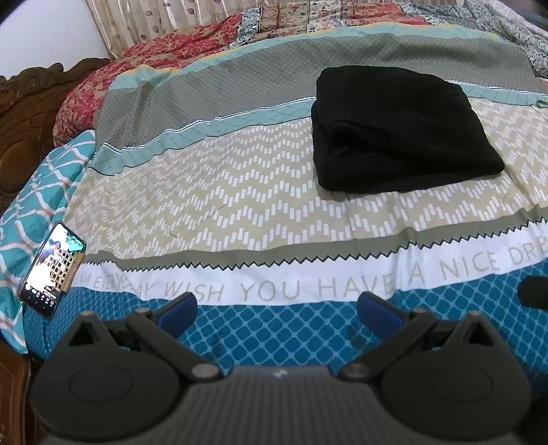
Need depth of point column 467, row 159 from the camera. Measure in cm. 20.3
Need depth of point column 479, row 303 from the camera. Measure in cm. 13.8
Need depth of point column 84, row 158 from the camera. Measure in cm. 51.0
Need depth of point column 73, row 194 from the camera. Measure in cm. 45.4
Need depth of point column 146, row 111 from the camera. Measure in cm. 56.6
